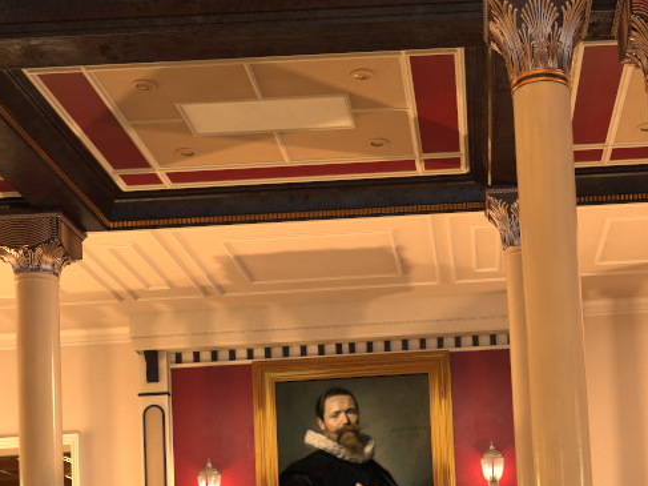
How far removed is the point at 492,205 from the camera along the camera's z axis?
1041 centimetres

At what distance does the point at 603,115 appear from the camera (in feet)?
32.2

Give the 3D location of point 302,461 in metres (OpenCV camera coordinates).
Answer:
(-0.30, 2.73, 14.91)

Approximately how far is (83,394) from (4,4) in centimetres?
850

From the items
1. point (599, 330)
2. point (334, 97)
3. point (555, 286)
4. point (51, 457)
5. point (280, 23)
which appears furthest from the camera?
point (599, 330)

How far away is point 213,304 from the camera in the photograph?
595 inches

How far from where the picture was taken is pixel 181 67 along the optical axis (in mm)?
9129

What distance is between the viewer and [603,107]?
9680mm

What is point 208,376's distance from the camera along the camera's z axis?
15452 millimetres

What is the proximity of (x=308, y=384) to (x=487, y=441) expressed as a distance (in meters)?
2.44

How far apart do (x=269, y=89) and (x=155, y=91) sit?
83cm

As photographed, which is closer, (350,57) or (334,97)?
(350,57)

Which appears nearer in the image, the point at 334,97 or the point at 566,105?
the point at 566,105

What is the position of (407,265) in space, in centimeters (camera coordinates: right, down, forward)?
(94, 24, 1379)

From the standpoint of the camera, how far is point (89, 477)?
1548 centimetres

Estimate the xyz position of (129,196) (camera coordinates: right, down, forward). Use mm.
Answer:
(-1718, -355, 11278)

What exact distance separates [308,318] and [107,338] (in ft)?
9.11

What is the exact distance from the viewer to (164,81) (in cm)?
934

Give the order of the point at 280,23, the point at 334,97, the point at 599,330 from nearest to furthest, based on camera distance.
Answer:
1. the point at 280,23
2. the point at 334,97
3. the point at 599,330

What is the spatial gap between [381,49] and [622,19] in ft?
5.23

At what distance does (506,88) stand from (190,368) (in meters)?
7.92

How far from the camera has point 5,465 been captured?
1691cm

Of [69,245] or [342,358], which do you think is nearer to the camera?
[69,245]
